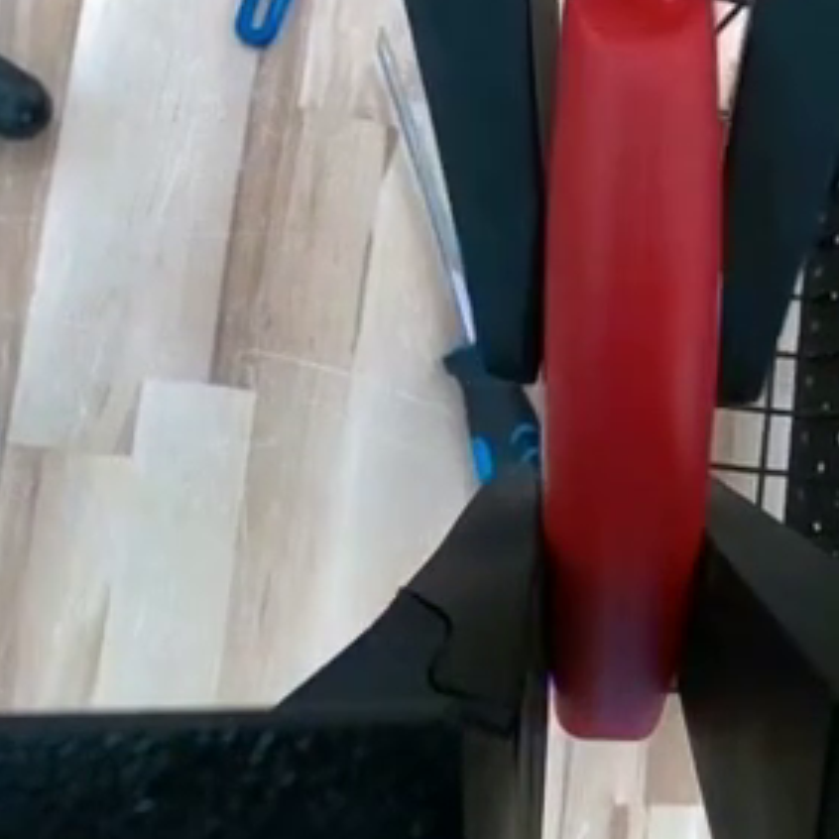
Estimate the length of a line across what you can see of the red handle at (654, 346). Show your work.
Actual size ≈ 1.4 cm
Edge pixels: (545, 346), (715, 346)
Size in the image = 715 − 545 = 170 px
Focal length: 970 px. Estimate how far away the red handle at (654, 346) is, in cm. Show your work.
Depth = focal length × actual size / size in the image = 970 × 1.4 / 170 = 8.0 cm
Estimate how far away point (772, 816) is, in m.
0.074
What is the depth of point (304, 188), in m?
0.401
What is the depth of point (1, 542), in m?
0.353
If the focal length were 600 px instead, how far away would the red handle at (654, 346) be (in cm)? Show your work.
Depth = focal length × actual size / size in the image = 600 × 1.4 / 170 = 4.9 cm
